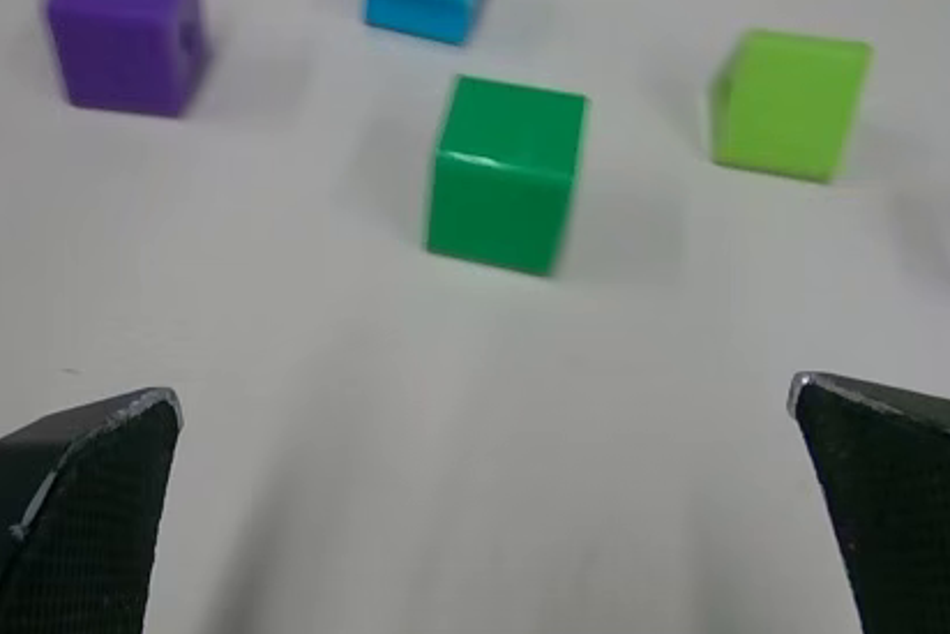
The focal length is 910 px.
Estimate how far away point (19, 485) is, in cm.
6.9
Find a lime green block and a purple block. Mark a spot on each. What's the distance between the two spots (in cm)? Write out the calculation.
Lime green block: pixel (785, 97), depth ≈ 22.9 cm
Purple block: pixel (125, 14), depth ≈ 21.8 cm
Difference across the image ≈ 16.5 cm
Depth difference = 22.9 − 21.8 = 1.1 cm
Total distance = √(difference across the image² + depth difference²) = √(16.5² + 1.1²) = 16.5 cm
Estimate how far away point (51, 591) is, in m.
0.067
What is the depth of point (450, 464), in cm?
18.3
